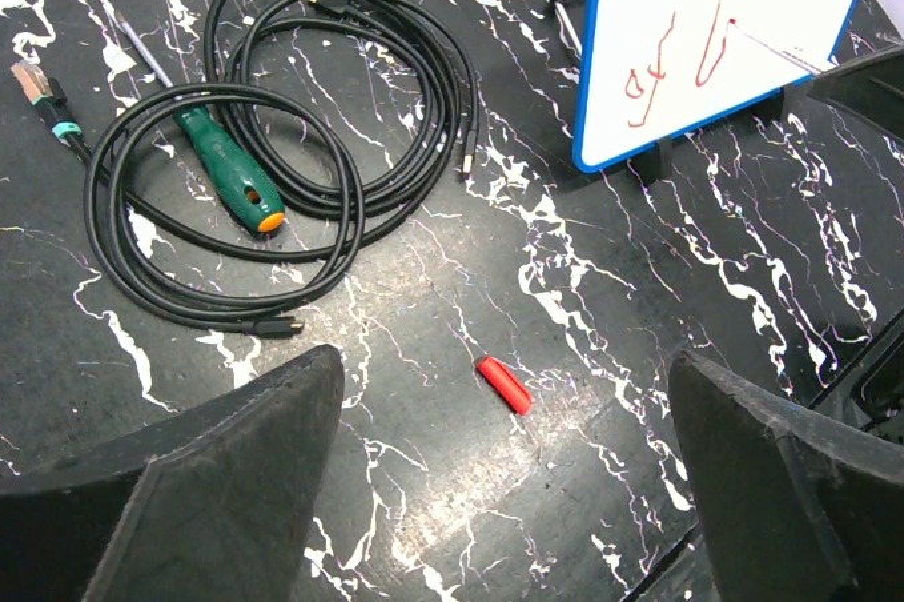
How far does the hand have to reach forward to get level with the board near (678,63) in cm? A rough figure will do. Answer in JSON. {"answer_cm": 28}
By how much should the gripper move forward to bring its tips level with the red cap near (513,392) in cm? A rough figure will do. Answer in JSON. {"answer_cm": 10}
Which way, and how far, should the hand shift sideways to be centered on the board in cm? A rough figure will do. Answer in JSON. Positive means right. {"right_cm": 11}
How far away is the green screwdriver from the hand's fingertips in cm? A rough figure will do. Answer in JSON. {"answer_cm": 24}
